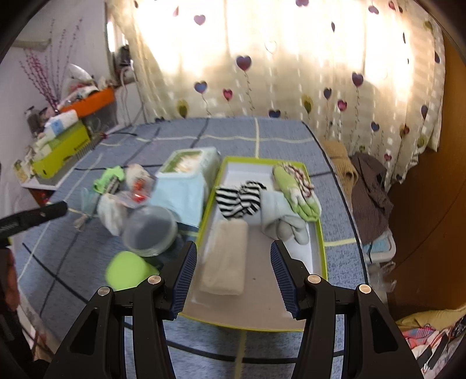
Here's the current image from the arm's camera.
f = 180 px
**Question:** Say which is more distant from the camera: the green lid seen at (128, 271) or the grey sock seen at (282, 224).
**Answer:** grey sock

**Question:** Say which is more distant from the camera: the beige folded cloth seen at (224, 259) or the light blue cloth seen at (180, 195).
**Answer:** light blue cloth

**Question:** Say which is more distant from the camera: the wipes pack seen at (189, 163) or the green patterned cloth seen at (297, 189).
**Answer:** wipes pack

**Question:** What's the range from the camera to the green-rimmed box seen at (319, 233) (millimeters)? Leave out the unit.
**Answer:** 212

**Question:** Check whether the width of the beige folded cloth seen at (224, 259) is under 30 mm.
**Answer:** nope

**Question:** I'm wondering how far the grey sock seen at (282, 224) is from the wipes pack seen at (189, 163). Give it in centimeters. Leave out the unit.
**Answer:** 16.2

